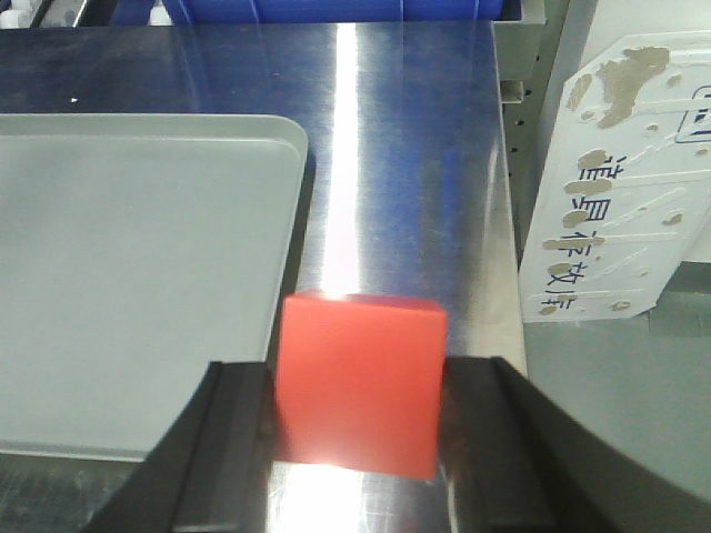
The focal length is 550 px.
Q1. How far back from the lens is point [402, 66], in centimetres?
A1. around 45.9 centimetres

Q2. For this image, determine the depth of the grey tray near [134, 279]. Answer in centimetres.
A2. around 34.1 centimetres

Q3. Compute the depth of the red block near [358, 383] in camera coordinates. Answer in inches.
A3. around 4.1 inches

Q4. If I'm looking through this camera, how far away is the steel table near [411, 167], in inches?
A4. around 15.3 inches

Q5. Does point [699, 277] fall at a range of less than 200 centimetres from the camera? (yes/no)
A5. yes

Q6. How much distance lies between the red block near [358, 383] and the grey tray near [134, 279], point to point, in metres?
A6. around 0.273 metres

